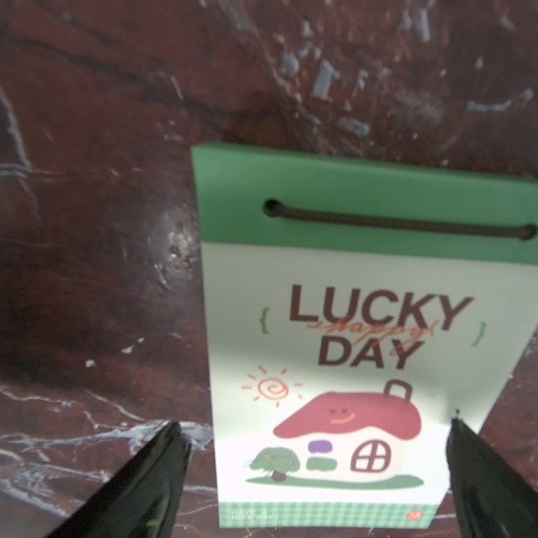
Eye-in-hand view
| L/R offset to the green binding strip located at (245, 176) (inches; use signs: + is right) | -0.6 |
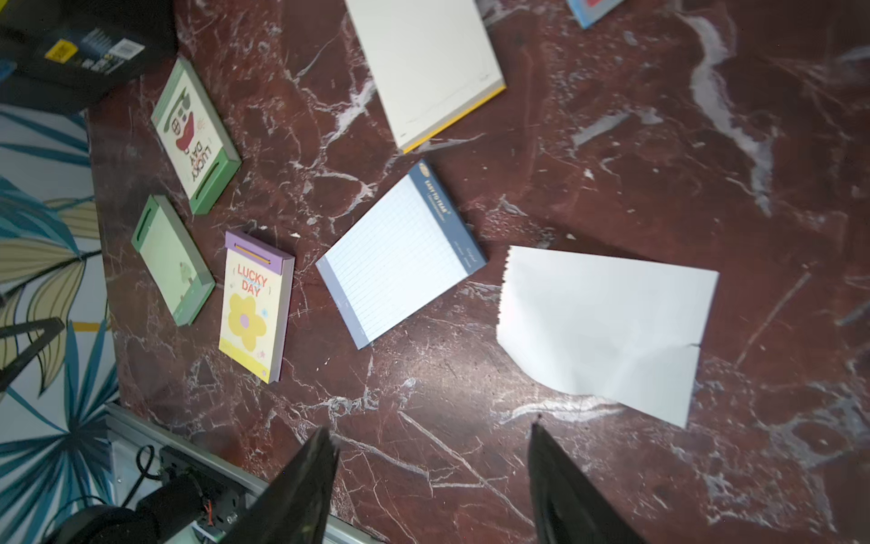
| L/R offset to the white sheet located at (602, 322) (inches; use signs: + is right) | 4.4 |
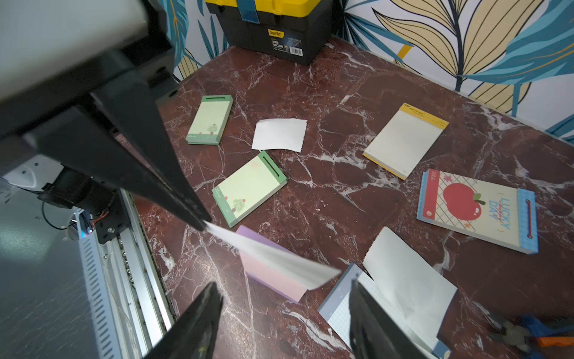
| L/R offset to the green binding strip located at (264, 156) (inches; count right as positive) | -1.7 |
